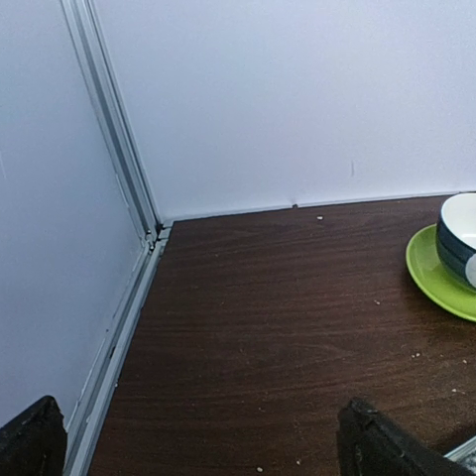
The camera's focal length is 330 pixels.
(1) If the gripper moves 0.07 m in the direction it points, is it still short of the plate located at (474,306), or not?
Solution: yes
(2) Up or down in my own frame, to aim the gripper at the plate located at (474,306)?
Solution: down
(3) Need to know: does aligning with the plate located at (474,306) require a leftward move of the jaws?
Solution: no
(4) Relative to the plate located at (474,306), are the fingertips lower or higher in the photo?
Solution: lower
